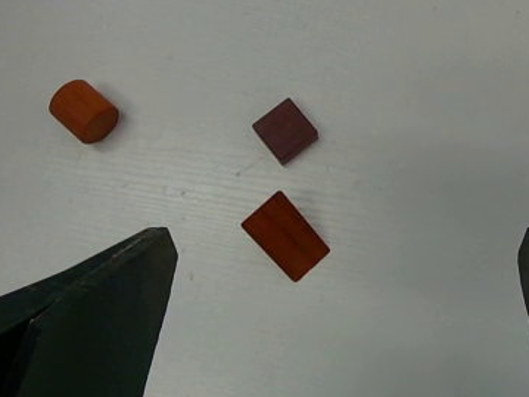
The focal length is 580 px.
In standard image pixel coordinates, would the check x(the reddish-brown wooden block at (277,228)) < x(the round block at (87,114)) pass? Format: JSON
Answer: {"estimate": "no"}
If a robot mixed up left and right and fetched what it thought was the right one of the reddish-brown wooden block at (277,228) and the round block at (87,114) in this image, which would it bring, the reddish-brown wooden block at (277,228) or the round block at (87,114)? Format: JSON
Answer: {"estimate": "the round block"}
